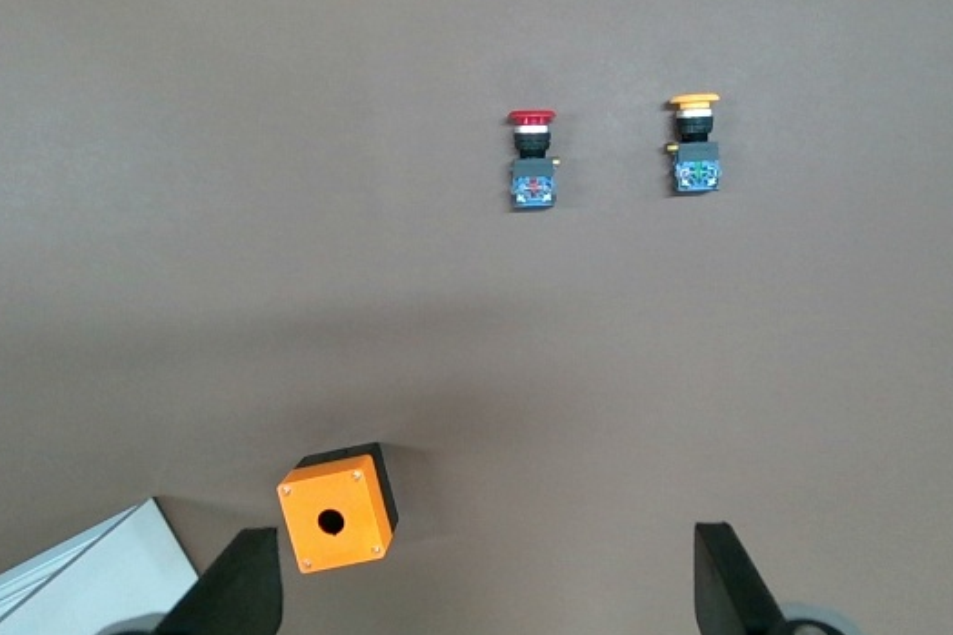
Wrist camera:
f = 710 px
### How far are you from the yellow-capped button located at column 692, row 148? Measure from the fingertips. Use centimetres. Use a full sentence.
From the fingertips, the distance to the yellow-capped button located at column 692, row 148 comes to 44.9 centimetres.

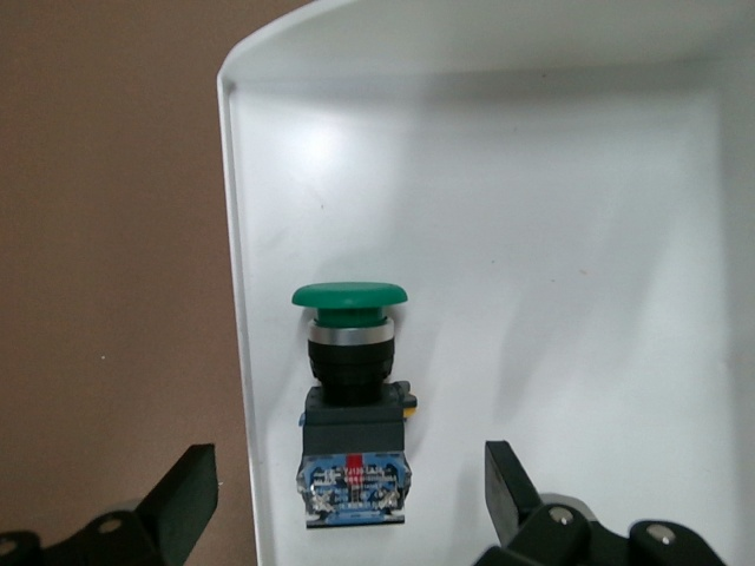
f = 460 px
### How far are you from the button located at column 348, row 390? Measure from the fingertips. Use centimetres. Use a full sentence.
From the fingertips, the distance to the button located at column 348, row 390 comes to 3.3 centimetres.

